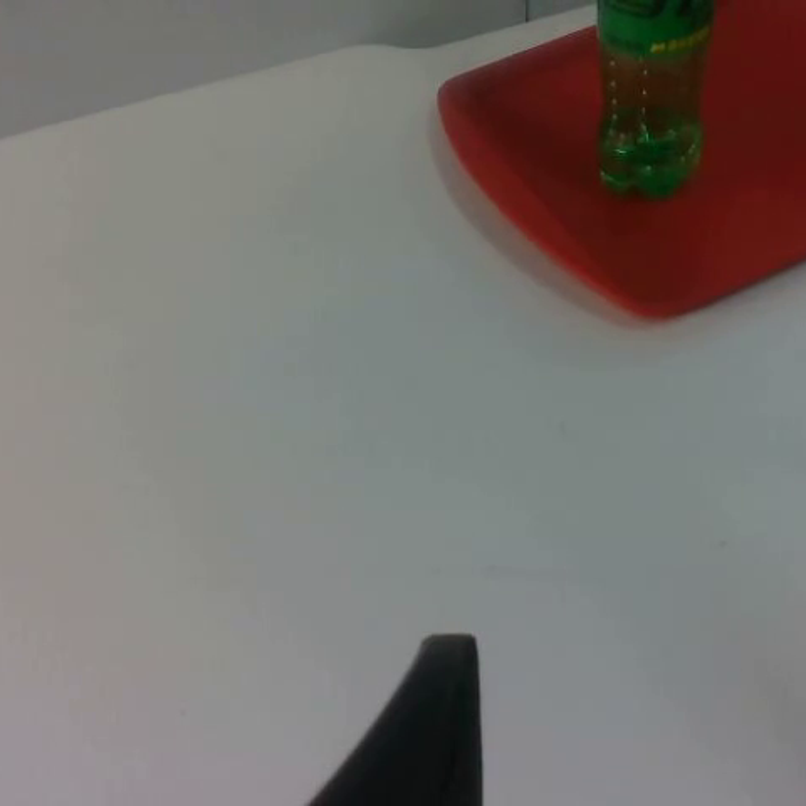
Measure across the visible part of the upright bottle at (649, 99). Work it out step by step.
Real span ≈ 5.3 cm
Opposite edges: (605, 99), (701, 99)
Span in pixels = 701 - 605 = 96 px
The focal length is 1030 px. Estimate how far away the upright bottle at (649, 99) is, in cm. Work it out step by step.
Depth = focal length · real span / span in pixels = 1030 · 5.3 / 96 = 56.9 cm
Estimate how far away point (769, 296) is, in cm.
55.9
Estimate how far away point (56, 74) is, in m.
0.671
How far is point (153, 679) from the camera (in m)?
0.434
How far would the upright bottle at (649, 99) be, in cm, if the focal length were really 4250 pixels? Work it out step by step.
Depth = focal length · real span / span in pixels = 4250 · 5.3 / 96 = 234.6 cm
